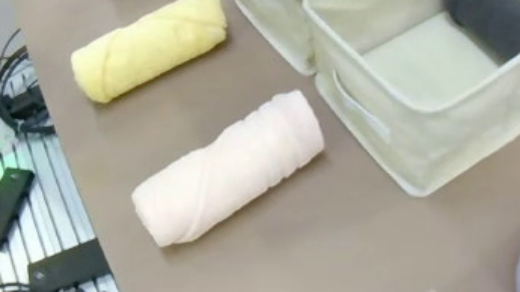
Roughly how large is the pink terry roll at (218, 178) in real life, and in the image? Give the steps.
Physical span ≈ 21.4 cm
Edges: (145, 226), (314, 116)
Span in the image = √((314 − 145)² + (226 − 116)²) = 202 px
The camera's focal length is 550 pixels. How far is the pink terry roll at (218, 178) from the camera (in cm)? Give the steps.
Depth = focal length × physical span ÷ span in the image = 550 × 21.4 ÷ 202 = 58.3 cm
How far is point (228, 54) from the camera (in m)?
0.754
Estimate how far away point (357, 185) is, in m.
0.605
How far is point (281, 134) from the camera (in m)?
0.582
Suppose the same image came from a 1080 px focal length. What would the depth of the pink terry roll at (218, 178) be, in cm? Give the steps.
Depth = focal length × physical span ÷ span in the image = 1080 × 21.4 ÷ 202 = 114.4 cm
